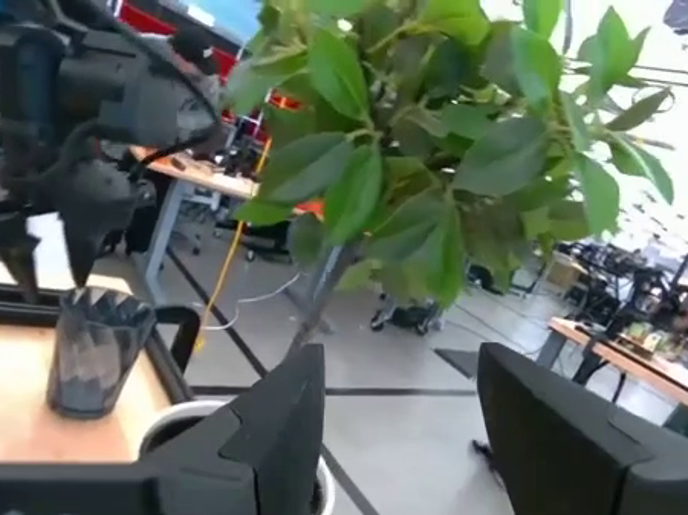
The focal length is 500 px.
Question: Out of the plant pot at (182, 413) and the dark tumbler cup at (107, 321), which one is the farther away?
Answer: dark tumbler cup

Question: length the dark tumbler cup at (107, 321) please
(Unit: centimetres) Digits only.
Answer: 13.1

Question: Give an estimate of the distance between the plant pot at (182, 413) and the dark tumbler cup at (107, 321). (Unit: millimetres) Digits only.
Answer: 212

